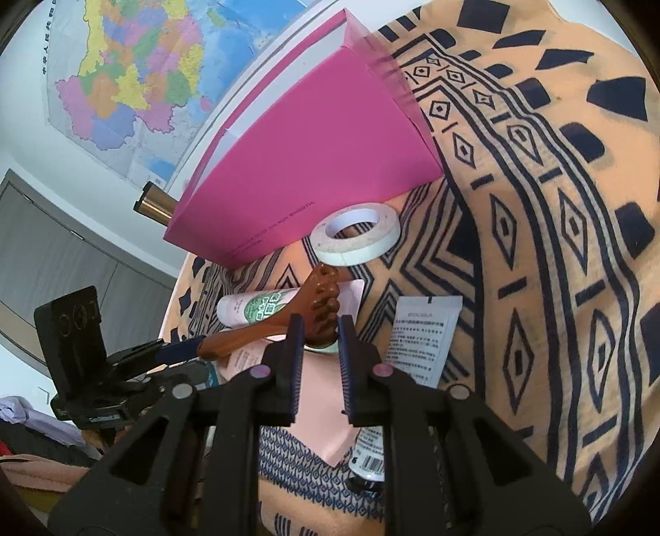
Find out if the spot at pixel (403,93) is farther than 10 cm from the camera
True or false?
true

